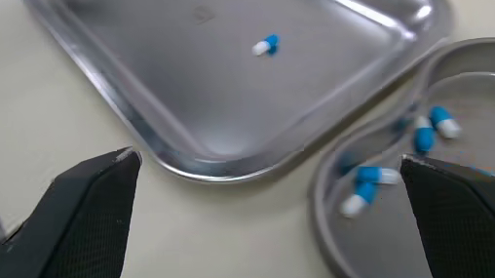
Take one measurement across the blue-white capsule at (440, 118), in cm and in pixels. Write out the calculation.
True size ≈ 1.9 cm
Edges: (431, 109), (457, 135)
Size in pixels = sqrt((457 - 431)^2 + (135 - 109)^2) = 37 px
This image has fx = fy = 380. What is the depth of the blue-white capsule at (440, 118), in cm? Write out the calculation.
Distance = focal length * true size / size in pixels = 380 * 1.9 / 37 = 19.5 cm
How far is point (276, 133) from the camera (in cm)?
21.2
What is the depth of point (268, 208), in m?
0.185
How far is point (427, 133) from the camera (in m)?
0.192
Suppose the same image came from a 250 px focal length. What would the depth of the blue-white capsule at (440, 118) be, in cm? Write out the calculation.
Distance = focal length * true size / size in pixels = 250 * 1.9 / 37 = 12.8 cm
